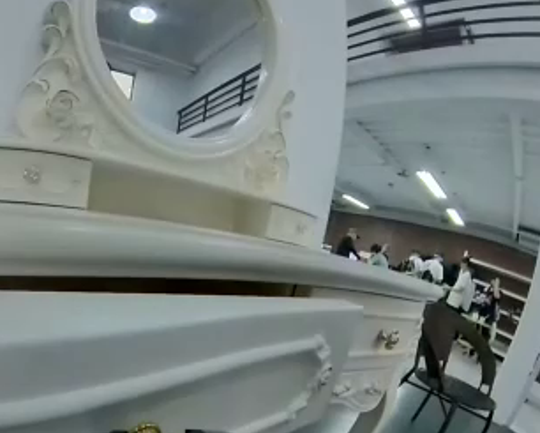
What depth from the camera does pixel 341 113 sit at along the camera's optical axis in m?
1.060

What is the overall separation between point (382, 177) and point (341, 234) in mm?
1358

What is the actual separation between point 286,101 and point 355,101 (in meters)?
2.756

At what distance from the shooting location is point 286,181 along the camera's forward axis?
0.797m

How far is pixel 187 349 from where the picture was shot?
0.358ft

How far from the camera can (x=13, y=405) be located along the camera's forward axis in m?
0.051

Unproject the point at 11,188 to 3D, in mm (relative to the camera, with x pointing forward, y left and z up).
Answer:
(259, 333, 67)

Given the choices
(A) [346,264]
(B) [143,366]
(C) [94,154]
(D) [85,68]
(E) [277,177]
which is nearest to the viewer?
(B) [143,366]

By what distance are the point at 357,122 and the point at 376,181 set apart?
1.568m

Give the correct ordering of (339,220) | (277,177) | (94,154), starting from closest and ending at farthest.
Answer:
(94,154) < (277,177) < (339,220)

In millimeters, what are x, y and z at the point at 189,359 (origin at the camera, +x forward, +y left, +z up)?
(109, 34, -66)

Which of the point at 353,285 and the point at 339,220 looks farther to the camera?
the point at 339,220

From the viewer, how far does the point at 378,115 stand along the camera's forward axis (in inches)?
134.79

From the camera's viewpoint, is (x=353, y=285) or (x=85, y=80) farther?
(x=85, y=80)

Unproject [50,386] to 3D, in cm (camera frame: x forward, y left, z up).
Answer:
(6.4, 8.2, -6.3)

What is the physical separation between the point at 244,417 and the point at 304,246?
574 millimetres

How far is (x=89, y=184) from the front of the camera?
35.1cm

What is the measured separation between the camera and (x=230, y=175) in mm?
664

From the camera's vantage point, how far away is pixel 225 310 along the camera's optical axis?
13.1cm

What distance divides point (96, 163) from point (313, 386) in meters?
0.403

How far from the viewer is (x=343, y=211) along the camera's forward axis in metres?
5.814

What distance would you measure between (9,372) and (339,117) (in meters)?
1.132
